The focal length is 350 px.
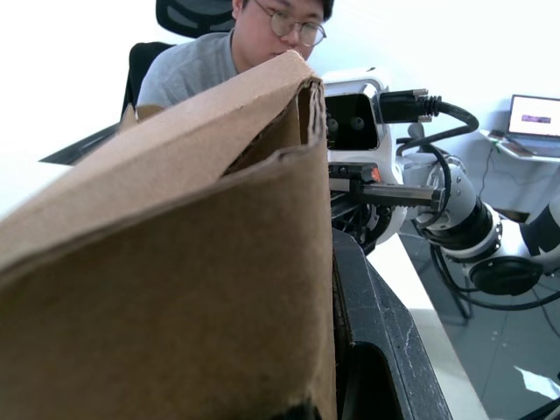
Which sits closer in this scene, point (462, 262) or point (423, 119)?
point (423, 119)

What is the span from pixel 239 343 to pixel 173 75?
2.852 feet

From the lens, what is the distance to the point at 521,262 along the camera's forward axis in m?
0.340

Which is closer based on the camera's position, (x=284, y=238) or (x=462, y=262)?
(x=284, y=238)

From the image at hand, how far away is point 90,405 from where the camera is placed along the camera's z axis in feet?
0.164

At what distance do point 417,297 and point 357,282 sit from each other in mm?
434

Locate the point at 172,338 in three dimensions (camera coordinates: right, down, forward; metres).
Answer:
(-0.016, 0.019, 0.051)

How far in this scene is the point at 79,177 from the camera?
6.6 cm

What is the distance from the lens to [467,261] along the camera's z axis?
354 millimetres

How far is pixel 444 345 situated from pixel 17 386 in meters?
0.427

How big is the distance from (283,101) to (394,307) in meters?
0.044

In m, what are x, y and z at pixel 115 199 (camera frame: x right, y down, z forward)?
(-0.026, -0.002, 0.055)

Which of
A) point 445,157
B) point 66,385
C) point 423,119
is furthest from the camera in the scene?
point 445,157

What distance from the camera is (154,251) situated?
5.0cm

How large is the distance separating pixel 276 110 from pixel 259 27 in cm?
74.3

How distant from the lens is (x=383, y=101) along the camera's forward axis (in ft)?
0.624

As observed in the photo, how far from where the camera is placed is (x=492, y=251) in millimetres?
342

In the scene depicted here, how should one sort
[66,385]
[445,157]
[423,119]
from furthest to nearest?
[445,157] → [423,119] → [66,385]

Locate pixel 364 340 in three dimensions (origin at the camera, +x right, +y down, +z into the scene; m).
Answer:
(0.014, 0.023, 0.059)

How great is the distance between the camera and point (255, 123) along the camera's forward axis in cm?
6.1

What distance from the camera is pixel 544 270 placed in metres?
0.344

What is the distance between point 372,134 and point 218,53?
701 mm

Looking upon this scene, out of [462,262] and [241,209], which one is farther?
[462,262]
